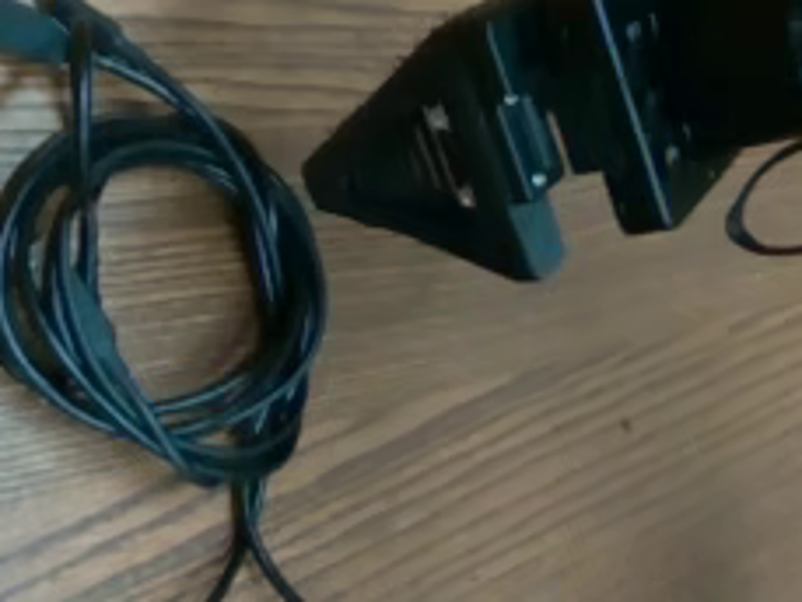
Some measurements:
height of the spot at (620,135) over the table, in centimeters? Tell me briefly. Its height is 17.5 centimetres.
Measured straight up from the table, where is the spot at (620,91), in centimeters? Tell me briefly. Its height is 17.9 centimetres.
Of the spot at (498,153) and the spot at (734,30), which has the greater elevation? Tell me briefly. The spot at (734,30) is higher.
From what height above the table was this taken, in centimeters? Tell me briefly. It's 35.7 centimetres up.
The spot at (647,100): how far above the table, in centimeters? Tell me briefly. It's 17.8 centimetres up.
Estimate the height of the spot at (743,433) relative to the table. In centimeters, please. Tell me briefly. Its height is 0.0 centimetres.
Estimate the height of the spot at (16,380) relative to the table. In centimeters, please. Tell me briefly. It's 0.0 centimetres up.
